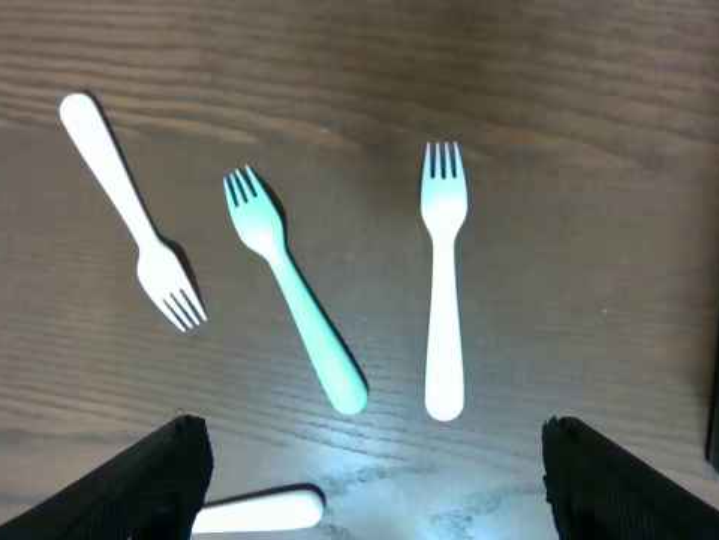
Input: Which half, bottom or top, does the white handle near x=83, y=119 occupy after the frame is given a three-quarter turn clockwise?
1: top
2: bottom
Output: 2
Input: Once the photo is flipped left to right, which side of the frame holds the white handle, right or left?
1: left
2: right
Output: 2
